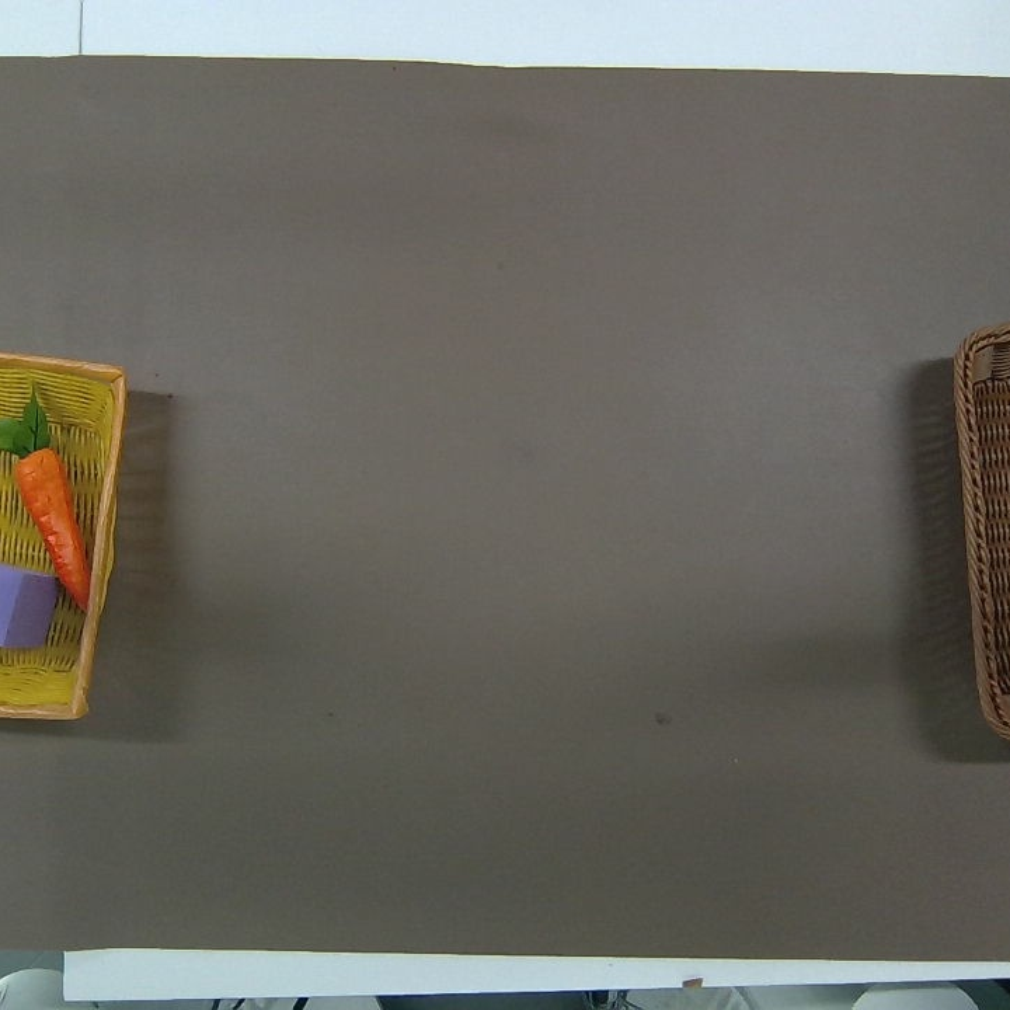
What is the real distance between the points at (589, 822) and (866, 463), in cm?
40.0
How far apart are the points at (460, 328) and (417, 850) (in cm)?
45.9
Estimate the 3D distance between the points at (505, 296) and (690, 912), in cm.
56.2
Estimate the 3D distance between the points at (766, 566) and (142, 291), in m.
0.613
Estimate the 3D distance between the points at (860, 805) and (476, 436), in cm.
46.3
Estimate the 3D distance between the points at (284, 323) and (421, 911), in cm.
53.0
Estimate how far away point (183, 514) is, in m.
0.849
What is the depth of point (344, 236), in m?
0.876
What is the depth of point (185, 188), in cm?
87.7
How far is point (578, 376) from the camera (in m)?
0.864
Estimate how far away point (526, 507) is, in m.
0.850
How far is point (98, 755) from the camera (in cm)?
82.7
